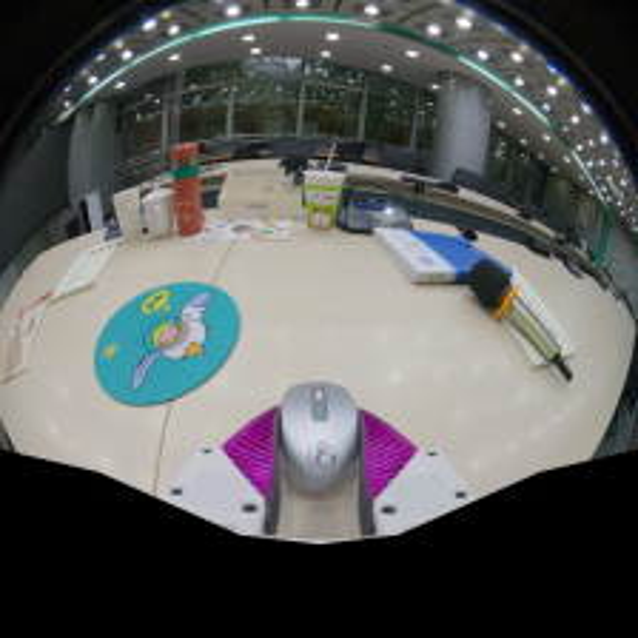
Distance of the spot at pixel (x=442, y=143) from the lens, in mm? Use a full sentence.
The depth of the spot at pixel (x=442, y=143) is 2891mm.
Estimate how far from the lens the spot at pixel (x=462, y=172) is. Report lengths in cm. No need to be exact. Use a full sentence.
Relative to the camera, the spot at pixel (x=462, y=172) sits at a depth of 259cm.
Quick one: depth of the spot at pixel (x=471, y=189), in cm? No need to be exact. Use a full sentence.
The distance from the camera to the spot at pixel (x=471, y=189) is 267cm.
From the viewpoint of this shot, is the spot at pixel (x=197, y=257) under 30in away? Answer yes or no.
Yes
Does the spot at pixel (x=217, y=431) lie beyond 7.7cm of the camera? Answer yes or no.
Yes
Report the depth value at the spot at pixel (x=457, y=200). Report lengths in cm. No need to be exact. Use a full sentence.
Seen from the camera, the spot at pixel (x=457, y=200) lies at a depth of 157cm.
